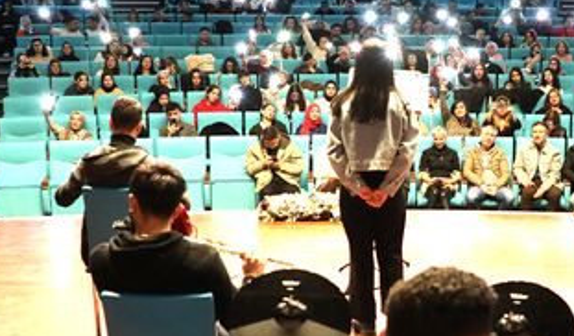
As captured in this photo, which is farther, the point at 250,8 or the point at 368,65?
the point at 250,8

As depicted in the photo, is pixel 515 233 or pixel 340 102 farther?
pixel 515 233

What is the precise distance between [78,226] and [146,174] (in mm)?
4018

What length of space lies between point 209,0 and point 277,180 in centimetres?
688

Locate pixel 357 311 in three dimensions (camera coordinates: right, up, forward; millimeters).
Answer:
(334, -680, 4034)

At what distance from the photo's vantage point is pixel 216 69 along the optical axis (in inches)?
410

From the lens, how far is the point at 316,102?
8278 mm

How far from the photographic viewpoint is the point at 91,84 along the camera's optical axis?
959 cm

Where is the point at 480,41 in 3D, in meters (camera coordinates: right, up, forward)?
(2.55, 1.66, 11.20)

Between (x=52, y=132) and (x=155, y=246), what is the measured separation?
5.65 m

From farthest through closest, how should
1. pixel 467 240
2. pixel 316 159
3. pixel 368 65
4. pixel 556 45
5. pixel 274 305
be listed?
1. pixel 556 45
2. pixel 316 159
3. pixel 467 240
4. pixel 368 65
5. pixel 274 305

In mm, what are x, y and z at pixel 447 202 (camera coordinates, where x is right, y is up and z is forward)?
(1332, -282, 7029)

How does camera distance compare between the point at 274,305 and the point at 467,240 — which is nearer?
the point at 274,305

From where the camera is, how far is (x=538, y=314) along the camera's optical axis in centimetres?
224

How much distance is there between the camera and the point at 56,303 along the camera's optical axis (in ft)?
15.9

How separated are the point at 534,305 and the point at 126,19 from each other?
1237cm

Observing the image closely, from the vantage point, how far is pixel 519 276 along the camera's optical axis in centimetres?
499

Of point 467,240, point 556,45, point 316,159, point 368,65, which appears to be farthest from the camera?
point 556,45

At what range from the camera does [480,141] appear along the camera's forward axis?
7.08 m

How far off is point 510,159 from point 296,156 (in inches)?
71.8

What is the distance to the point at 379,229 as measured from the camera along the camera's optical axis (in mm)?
3816

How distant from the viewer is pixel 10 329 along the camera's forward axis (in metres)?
4.48

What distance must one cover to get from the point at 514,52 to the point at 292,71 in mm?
2856
